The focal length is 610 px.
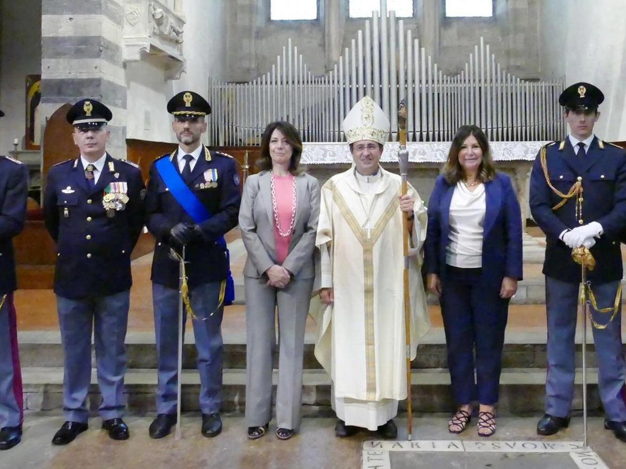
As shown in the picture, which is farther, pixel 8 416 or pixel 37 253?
pixel 37 253

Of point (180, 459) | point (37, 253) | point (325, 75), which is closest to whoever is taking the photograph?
point (180, 459)

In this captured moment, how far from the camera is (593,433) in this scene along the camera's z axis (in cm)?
321

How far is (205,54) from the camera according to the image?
9.87 m

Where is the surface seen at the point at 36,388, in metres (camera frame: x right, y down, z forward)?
(-1.65, 0.92, 3.66)

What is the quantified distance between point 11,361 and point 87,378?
400 millimetres

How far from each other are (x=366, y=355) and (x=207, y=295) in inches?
34.9

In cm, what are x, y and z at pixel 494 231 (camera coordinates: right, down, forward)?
(93, -2, 314)

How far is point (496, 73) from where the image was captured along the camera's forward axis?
9.88m

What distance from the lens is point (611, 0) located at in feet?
26.8

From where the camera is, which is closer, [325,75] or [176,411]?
[176,411]

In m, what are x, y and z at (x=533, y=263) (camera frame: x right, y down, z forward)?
(2.29, 0.30, 6.38)

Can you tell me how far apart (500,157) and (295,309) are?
614 centimetres

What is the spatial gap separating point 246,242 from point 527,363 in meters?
2.01

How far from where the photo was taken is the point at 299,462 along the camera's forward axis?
2932 mm

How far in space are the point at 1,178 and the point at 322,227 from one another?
5.50 ft

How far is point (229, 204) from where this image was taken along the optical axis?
10.7ft

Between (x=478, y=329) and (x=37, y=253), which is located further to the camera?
(x=37, y=253)

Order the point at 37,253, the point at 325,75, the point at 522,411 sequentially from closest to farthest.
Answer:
the point at 522,411 → the point at 37,253 → the point at 325,75

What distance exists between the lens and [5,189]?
3.18 metres

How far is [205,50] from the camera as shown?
9.82 meters

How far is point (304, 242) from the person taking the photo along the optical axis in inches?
123

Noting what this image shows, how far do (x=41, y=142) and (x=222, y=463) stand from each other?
434cm
